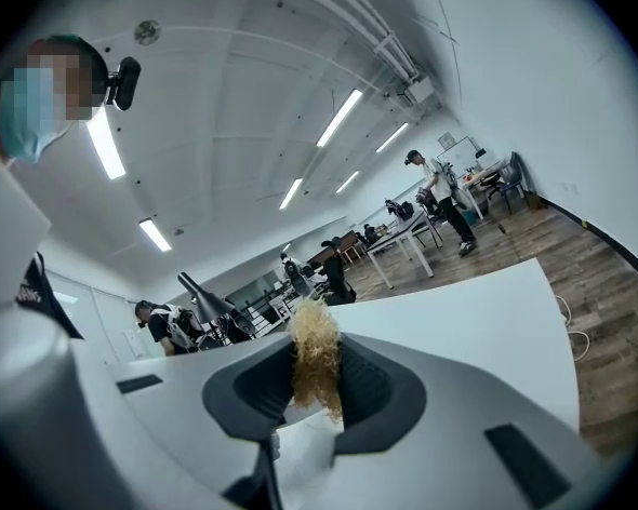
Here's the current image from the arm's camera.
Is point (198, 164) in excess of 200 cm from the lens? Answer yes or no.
Yes.

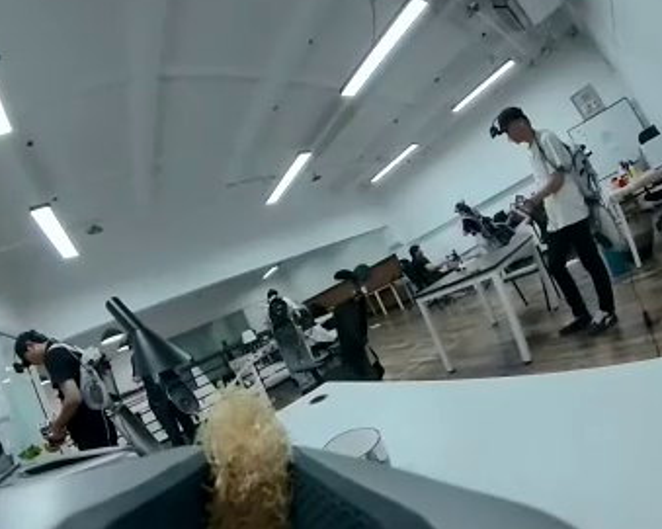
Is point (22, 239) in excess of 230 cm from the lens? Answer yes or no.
Yes.

